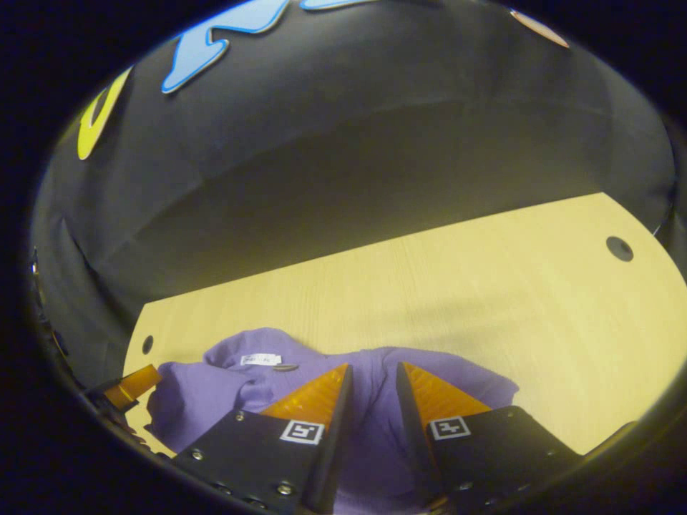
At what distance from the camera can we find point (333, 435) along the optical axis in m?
0.063

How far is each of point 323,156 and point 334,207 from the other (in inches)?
3.08

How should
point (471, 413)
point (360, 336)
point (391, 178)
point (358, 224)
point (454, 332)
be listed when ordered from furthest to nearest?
point (358, 224)
point (391, 178)
point (360, 336)
point (454, 332)
point (471, 413)

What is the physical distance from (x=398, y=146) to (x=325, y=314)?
0.753 ft

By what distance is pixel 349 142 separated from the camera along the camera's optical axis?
0.721ft

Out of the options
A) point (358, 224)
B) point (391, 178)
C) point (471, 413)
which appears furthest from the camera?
point (358, 224)

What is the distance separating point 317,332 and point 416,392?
159 mm

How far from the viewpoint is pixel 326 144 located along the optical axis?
221 millimetres

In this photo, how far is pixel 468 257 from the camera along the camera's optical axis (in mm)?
249

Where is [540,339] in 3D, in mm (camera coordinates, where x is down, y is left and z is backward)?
(86, -178, -139)

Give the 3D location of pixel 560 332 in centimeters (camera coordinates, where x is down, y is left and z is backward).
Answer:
(8.0, -20.2, -13.2)

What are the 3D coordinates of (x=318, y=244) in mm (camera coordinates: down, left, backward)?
(-22, 36, -330)

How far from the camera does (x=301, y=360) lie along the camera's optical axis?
193mm

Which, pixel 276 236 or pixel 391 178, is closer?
pixel 391 178

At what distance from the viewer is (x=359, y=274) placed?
0.290m

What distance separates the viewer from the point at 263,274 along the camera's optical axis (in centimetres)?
36.1

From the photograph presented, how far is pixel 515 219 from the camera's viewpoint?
0.264 m

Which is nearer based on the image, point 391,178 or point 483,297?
point 483,297

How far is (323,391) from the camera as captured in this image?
0.349 ft

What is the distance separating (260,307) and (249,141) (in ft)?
0.792

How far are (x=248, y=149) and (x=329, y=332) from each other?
24.8 cm

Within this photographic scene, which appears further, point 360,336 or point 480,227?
point 480,227

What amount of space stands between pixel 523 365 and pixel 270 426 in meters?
0.198
